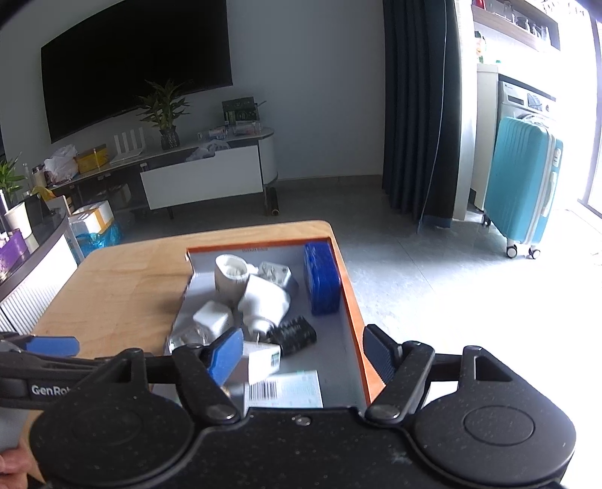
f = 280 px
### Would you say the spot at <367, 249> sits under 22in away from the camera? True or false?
false

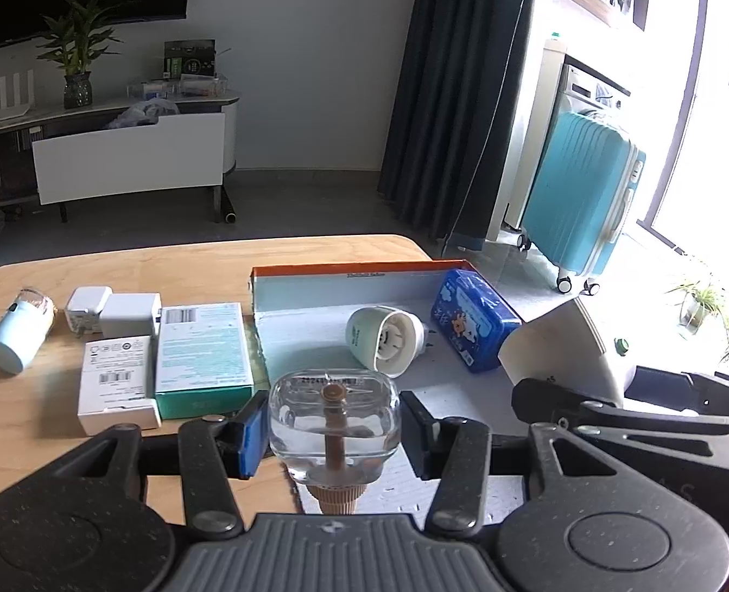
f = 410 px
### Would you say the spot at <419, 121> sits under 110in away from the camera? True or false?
true

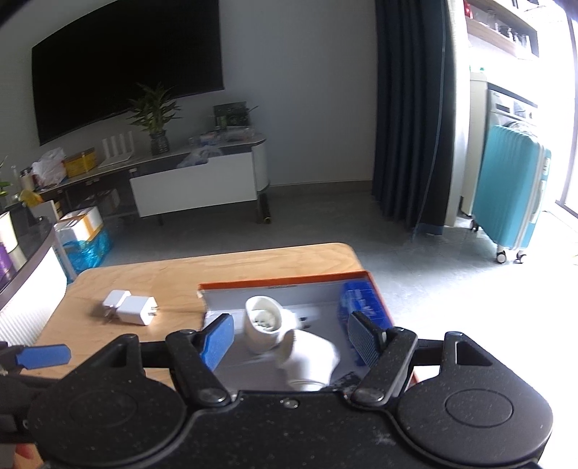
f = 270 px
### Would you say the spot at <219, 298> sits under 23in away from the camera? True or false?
true

